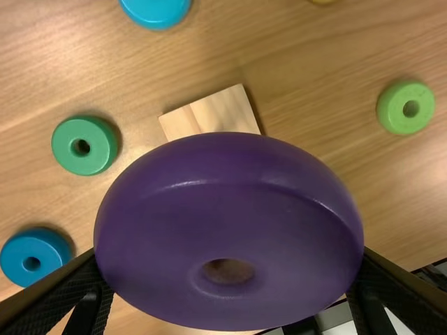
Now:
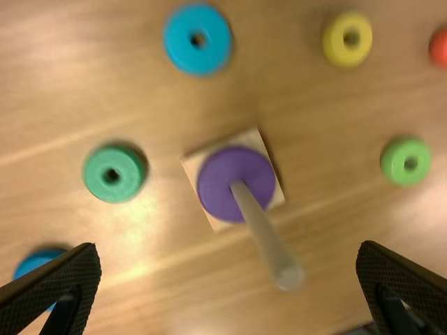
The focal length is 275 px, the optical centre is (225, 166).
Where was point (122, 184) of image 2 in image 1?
[94, 155]
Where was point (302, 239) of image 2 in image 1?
hidden
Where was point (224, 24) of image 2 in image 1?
out of view
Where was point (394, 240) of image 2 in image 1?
[398, 197]
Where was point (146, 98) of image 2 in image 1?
[109, 61]
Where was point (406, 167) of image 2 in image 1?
[405, 114]
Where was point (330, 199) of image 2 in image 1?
[323, 157]
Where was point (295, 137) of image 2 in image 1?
[276, 90]
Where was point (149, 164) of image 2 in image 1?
[121, 131]
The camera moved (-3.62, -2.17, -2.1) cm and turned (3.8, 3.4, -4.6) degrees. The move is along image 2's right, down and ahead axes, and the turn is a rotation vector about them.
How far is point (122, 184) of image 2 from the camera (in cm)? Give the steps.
Same point in image 1: (94, 155)
Lens distortion: small
With the camera's turn undone = (94, 155) rotated by (-3.8, -3.4, 4.6) degrees = (74, 162)
Parallax in x = 74 − 122 = -48 px
Pixels from centre = 74 − 225 = -151 px
Depth = (focal length × move right − pixels from centre × move ahead) / parallax = (275 × (-3.62) − (-151) × (-2.1)) / (-48) = (-995.5 − 317.1) / (-48) = -1312.6 / (-48) = 27.3 cm
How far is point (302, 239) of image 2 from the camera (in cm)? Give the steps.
Same point in image 1: hidden, so can't triangulate
Depth by eye ≈ 32.5 cm
